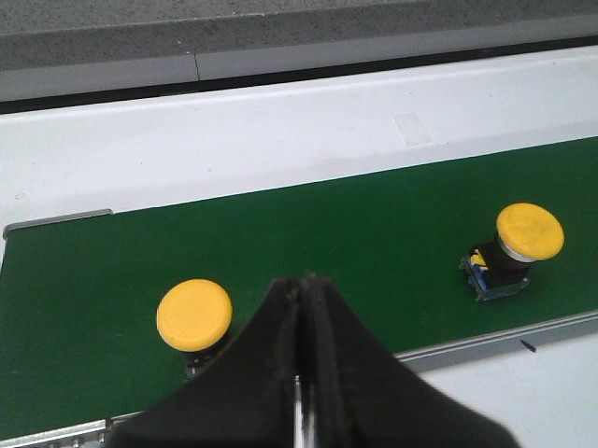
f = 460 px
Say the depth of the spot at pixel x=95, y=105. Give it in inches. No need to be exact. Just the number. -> 20
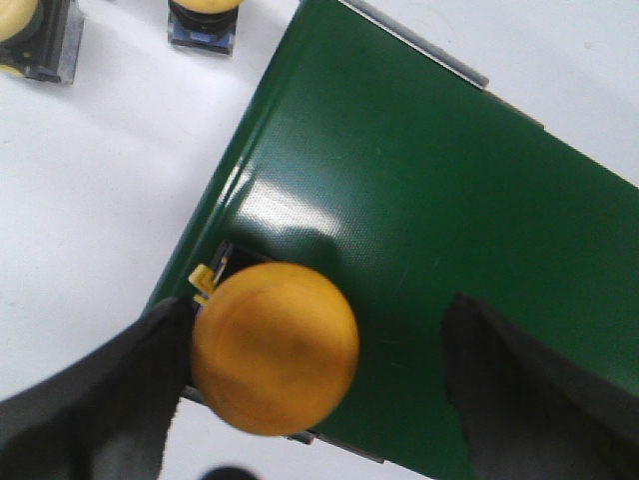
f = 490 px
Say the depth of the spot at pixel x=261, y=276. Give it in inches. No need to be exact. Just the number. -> 5
